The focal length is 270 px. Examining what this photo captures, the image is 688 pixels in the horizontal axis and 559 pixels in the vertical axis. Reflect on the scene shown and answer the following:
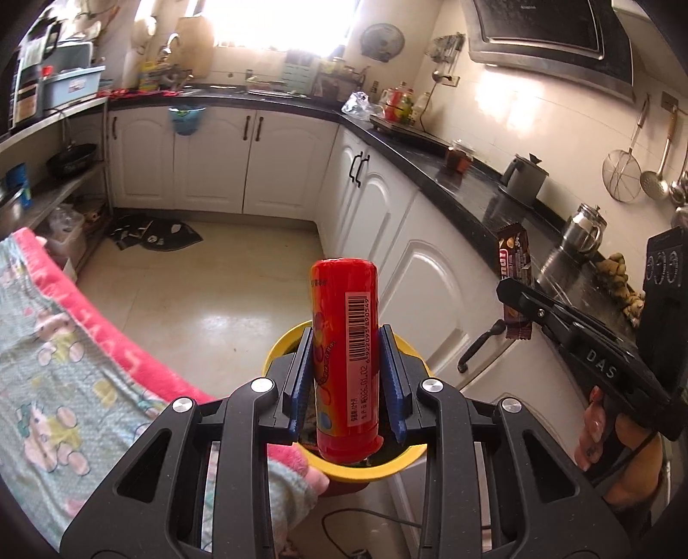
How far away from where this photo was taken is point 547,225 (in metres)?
0.639

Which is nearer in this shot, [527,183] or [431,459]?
[431,459]

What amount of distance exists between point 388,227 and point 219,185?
1.002 m

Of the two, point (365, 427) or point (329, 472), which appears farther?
point (329, 472)

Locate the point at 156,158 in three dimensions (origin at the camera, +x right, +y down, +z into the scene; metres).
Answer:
(-0.961, -0.589, 1.018)

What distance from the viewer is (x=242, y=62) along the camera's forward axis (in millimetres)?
1211

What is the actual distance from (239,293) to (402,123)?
126.7cm

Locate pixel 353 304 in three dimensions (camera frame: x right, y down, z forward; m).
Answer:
(0.004, 0.012, 0.103)

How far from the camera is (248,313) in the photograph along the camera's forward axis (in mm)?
1030

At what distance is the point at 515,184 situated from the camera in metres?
0.695

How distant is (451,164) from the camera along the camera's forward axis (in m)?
0.689

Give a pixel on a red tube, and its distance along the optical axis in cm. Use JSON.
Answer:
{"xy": [345, 357], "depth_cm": 9.9}

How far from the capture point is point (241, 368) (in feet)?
2.727

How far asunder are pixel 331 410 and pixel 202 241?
1410mm

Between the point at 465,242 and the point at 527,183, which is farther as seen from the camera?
the point at 527,183

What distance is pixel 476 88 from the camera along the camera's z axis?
99.2cm

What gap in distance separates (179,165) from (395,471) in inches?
57.89

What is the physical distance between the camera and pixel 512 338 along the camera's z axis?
0.161 m

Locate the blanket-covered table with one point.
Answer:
(102, 339)
